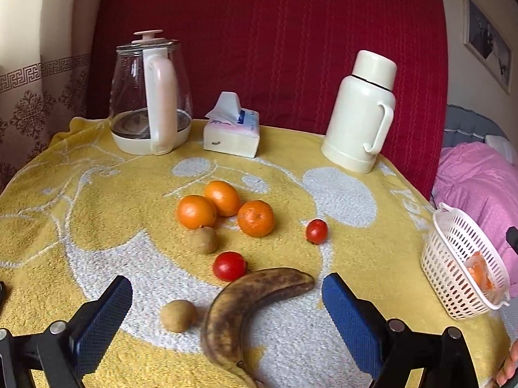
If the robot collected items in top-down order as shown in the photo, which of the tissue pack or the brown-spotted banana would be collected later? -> the brown-spotted banana
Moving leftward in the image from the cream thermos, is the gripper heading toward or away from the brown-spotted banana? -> toward
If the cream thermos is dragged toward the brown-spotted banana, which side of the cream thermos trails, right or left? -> right
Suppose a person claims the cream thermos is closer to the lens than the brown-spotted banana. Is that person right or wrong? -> wrong
